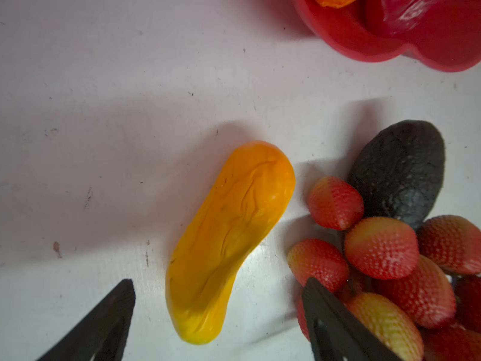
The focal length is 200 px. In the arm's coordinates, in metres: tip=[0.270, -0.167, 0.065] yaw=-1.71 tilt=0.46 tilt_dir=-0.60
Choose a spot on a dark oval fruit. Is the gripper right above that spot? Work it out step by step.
Dark oval fruit: pixel (397, 172)
Spot straight below the gripper: (206, 275)
Gap right in the image ≈ 0.131 m
Gap up in the image ≈ 0.052 m
Image right, in the arm's axes = (cos(yaw), sin(yaw)) = (cos(-1.71), sin(-1.71)) = (-0.139, -0.990)
Image up, in the arm's axes = (-sin(yaw), cos(yaw)) = (0.990, -0.139)
Move = gap right * image right + gap up * image up = 0.131 * (-0.139, -0.990) + 0.052 * (0.990, -0.139) = (0.033, -0.137) m
Goal = tip + move = (0.270, -0.167) + (0.033, -0.137) = (0.303, -0.304) m
Length of the move = sqrt(0.033^2 + (-0.137)^2) = 0.141 m
Lined up (within 0.02 m)? 0.141 >= 0.02, so no
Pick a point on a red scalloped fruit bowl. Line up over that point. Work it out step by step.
Red scalloped fruit bowl: pixel (453, 39)
Spot straight below the gripper: (206, 275)
Gap right in the image ≈ 0.166 m
Gap up in the image ≈ 0.133 m
Image right, in the arm's axes = (cos(yaw), sin(yaw)) = (cos(-1.71), sin(-1.71)) = (-0.139, -0.990)
Image up, in the arm's axes = (-sin(yaw), cos(yaw)) = (0.990, -0.139)
Move = gap right * image right + gap up * image up = 0.166 * (-0.139, -0.990) + 0.133 * (0.990, -0.139) = (0.109, -0.183) m
Goal = tip + move = (0.270, -0.167) + (0.109, -0.183) = (0.379, -0.350) m
Length of the move = sqrt(0.109^2 + (-0.183)^2) = 0.213 m
Already lined up (within 0.02 m)? 0.213 >= 0.02, so no
